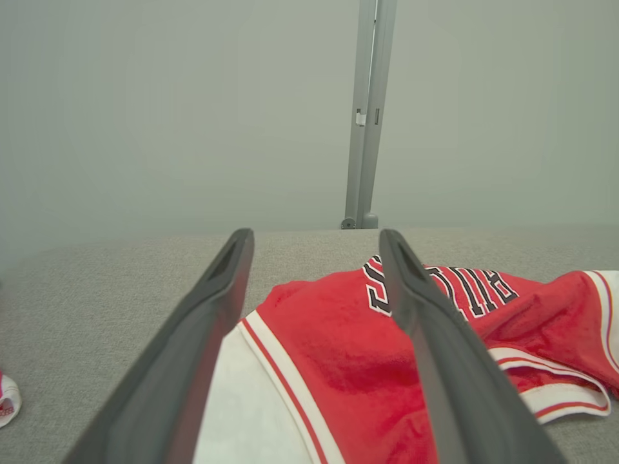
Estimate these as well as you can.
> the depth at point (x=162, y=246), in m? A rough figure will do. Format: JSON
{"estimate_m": 0.43}
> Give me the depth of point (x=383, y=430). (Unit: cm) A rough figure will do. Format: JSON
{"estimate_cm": 20}
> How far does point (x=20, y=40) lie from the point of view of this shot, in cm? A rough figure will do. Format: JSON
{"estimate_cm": 54}
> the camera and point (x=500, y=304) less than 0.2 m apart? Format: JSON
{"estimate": false}
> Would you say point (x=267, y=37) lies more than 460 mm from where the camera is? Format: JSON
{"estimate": true}
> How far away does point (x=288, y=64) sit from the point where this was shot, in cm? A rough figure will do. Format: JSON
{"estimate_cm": 61}
